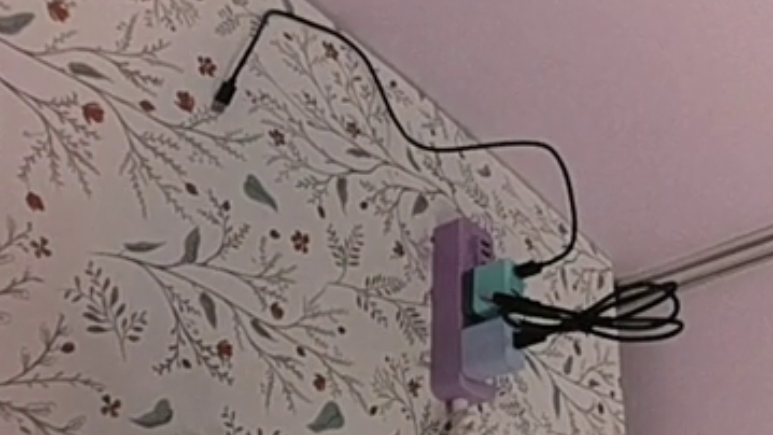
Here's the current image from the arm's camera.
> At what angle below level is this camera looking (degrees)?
37°.
